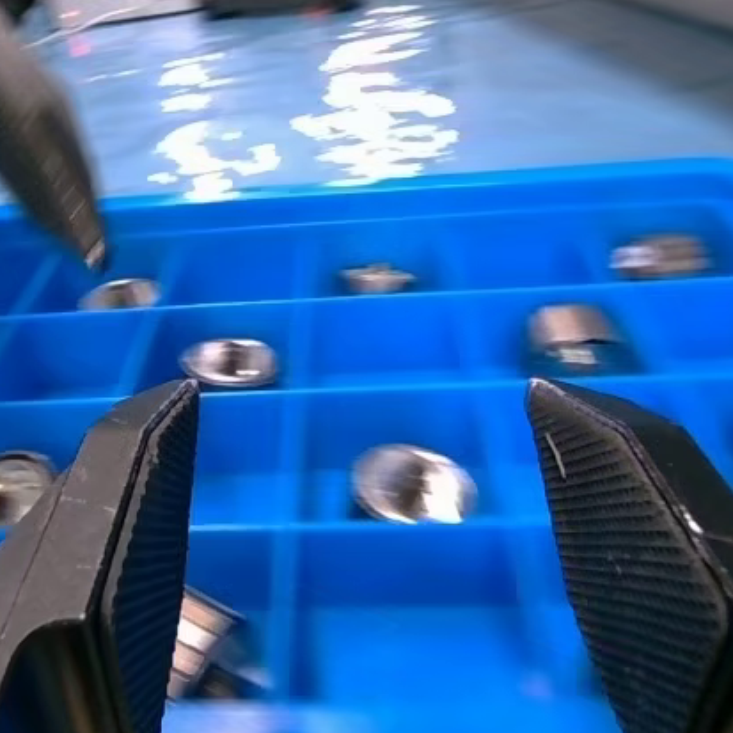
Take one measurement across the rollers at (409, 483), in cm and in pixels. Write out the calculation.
True size ≈ 3.3 cm
Endpoints: (352, 483), (474, 483)
Apparent size = 474 − 352 = 122 px
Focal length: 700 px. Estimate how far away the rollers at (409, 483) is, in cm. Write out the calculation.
Distance = focal length × true size ÷ apparent size = 700 × 3.3 ÷ 122 = 18.9 cm
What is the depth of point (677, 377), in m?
0.196
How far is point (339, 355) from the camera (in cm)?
24.2
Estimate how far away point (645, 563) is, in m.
0.071
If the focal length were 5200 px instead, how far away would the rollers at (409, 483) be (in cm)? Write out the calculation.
Distance = focal length × true size ÷ apparent size = 5200 × 3.3 ÷ 122 = 140.7 cm
